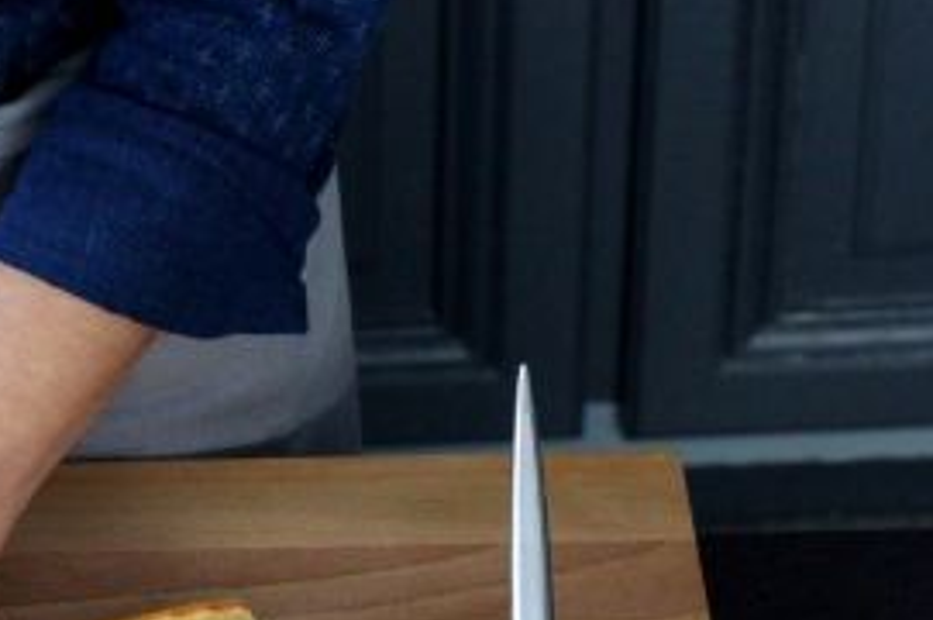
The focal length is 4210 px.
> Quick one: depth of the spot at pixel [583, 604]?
1.41m.
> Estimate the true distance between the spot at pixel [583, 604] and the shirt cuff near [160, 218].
0.19m.
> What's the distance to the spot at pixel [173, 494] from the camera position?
1.47m.
